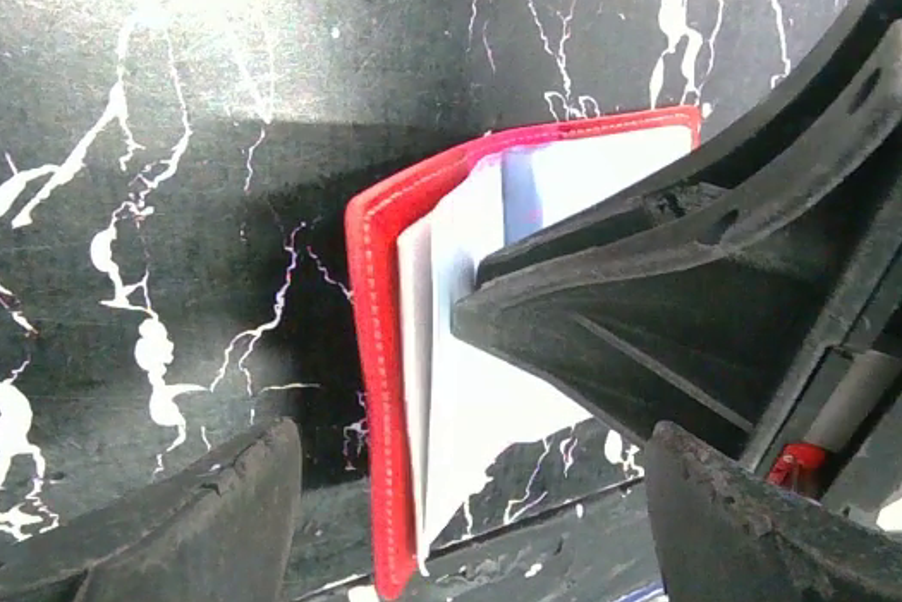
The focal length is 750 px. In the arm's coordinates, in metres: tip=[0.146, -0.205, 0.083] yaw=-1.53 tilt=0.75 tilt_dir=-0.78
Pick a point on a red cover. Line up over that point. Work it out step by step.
Red cover: pixel (385, 208)
Where the gripper would land: (408, 383)
Error right in the picture: about -0.002 m
Error up in the picture: about 0.040 m
Picture right, in the arm's axes = (cos(yaw), sin(yaw)) = (cos(-1.53), sin(-1.53)) = (0.041, -0.999)
Picture up, in the arm's axes = (-sin(yaw), cos(yaw)) = (0.999, 0.041)
Move = error right * picture right + error up * picture up = -0.002 * (0.041, -0.999) + 0.040 * (0.999, 0.041) = (0.040, 0.004) m
New position = tip + move = (0.146, -0.205) + (0.040, 0.004) = (0.186, -0.201) m
Length of the move = sqrt(0.040^2 + 0.004^2) = 0.040 m
Lined up before moving (within 0.02 m)? 0.040 >= 0.02, so no
